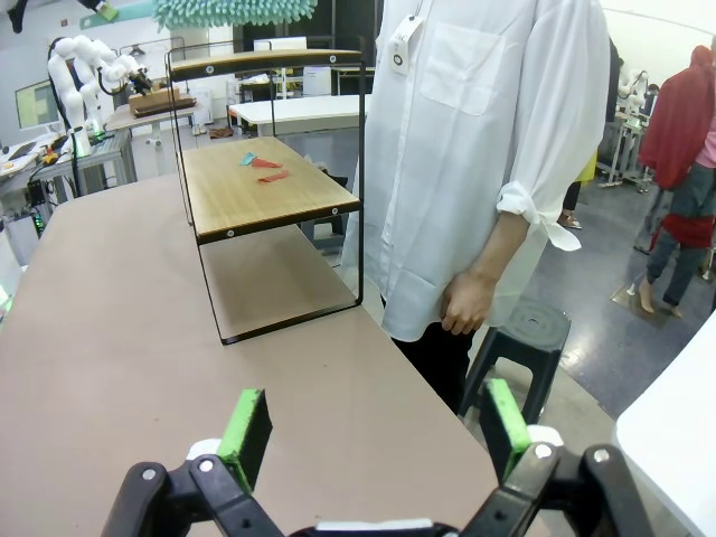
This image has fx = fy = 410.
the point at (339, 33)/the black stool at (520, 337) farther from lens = the point at (339, 33)
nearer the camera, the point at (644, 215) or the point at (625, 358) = the point at (625, 358)
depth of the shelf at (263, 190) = 1.7 feet
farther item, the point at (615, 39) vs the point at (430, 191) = the point at (615, 39)
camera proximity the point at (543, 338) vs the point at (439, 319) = the point at (439, 319)
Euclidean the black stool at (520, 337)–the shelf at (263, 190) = 3.2 feet
